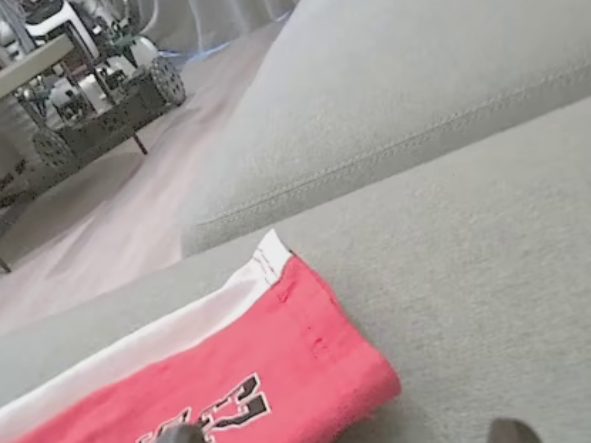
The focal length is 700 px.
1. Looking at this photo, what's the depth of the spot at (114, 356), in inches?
Around 12.8 inches.
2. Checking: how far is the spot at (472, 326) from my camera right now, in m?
Roughly 0.254 meters.
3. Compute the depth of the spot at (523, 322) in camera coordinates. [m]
0.243 meters.
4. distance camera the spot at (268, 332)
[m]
Roughly 0.291 meters.
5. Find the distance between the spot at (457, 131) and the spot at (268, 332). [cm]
I'd say 36.5 centimeters.
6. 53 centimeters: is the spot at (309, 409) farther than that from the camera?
no
